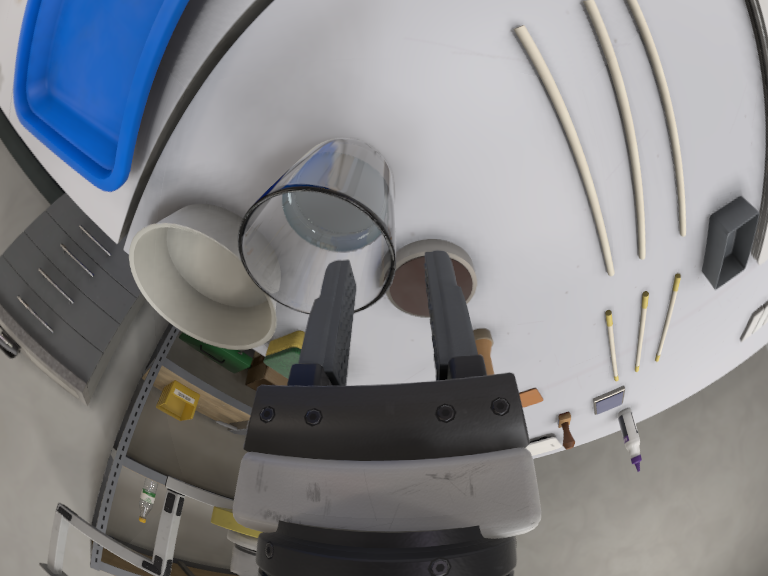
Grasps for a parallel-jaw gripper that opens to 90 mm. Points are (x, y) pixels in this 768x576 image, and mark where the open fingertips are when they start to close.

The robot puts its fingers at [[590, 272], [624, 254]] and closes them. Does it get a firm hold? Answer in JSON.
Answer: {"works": false, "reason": "off_balance"}

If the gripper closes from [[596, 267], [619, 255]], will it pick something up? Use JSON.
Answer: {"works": false, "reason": "off_balance"}

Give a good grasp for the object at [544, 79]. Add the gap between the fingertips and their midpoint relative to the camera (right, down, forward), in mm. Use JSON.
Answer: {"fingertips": [[569, 183], [599, 167]], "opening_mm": 30, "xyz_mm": [153, -85, 176]}

